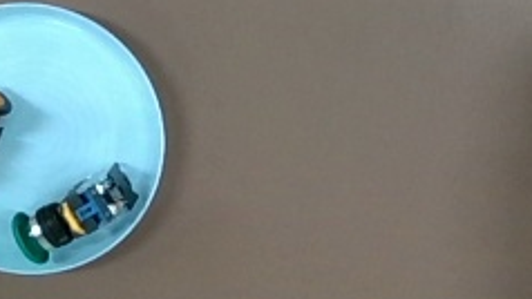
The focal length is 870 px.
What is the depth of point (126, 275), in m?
0.607
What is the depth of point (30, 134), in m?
0.598
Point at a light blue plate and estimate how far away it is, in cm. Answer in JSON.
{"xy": [83, 97], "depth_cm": 59.5}
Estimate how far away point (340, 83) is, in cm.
59.2
